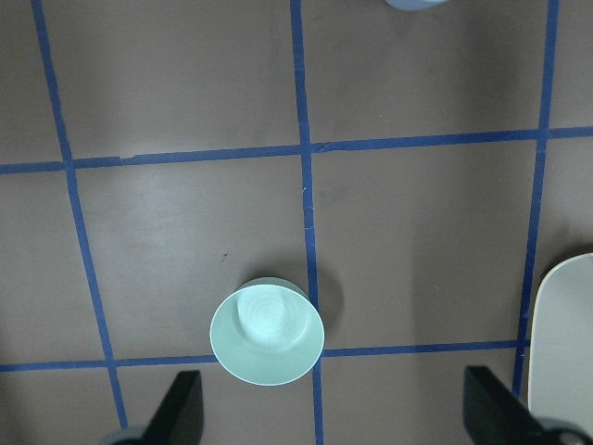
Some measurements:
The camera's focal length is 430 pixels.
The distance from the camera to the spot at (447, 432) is 53.5 cm.
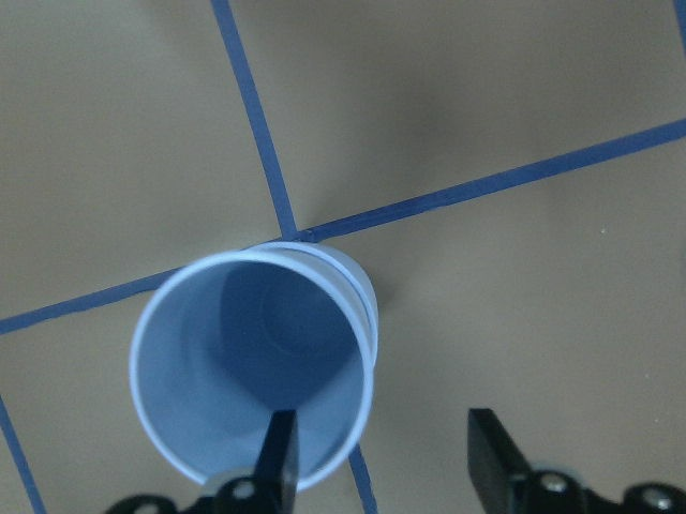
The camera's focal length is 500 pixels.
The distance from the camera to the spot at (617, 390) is 29.6 cm.
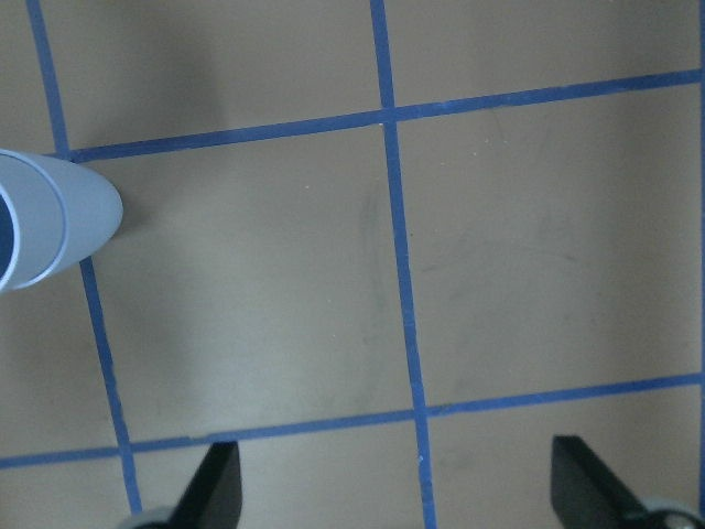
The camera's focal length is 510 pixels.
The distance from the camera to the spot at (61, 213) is 28.6 cm.
